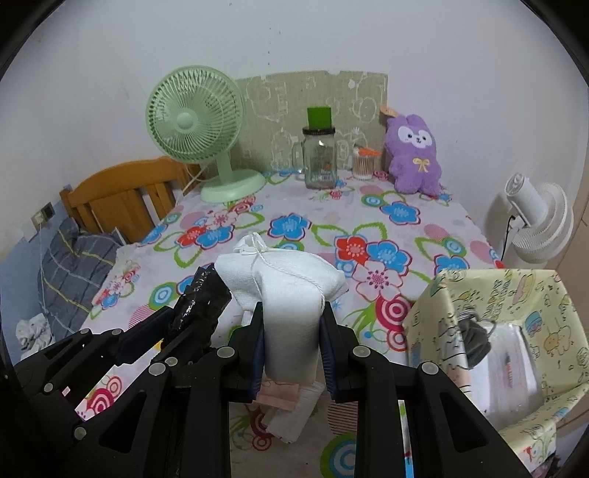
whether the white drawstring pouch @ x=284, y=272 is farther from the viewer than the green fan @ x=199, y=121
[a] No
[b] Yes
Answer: a
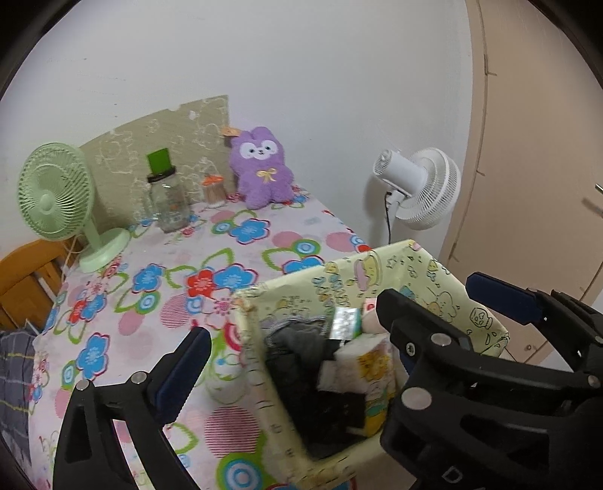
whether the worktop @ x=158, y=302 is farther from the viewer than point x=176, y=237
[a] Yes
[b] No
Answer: b
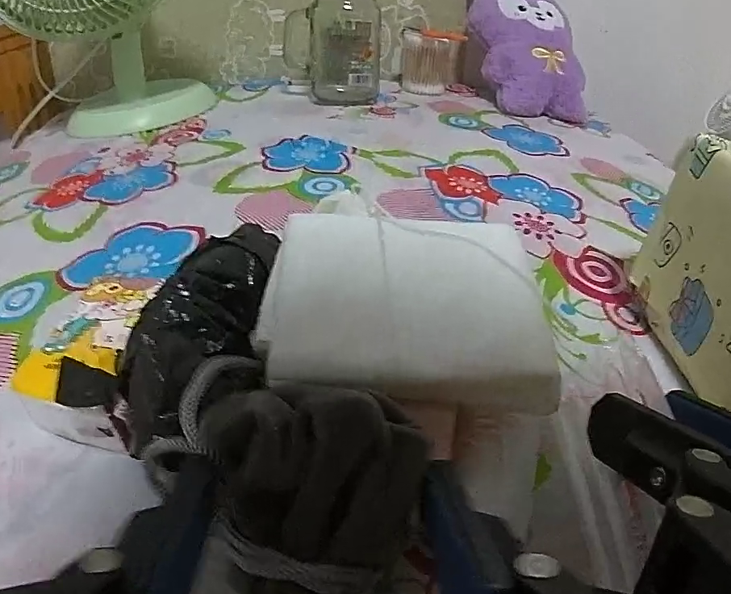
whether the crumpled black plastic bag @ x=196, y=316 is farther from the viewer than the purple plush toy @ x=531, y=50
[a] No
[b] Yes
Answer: a
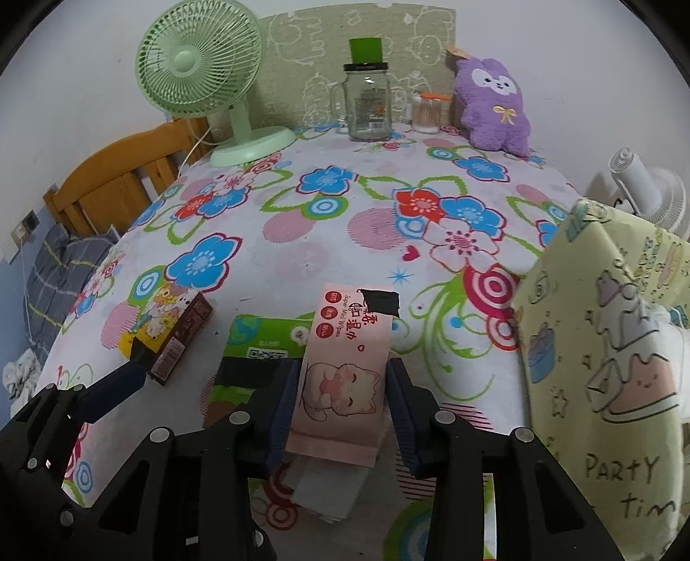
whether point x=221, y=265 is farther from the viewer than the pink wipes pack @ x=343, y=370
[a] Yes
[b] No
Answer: a
